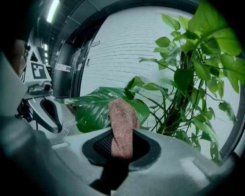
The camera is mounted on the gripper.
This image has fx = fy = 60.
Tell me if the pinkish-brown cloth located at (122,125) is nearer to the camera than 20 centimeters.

yes

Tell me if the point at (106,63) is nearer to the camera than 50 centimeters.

no

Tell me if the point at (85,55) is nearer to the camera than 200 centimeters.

yes

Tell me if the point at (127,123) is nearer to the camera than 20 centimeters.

yes

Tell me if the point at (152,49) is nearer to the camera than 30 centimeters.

no

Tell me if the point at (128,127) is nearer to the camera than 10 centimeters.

yes

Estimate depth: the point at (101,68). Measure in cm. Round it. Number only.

85

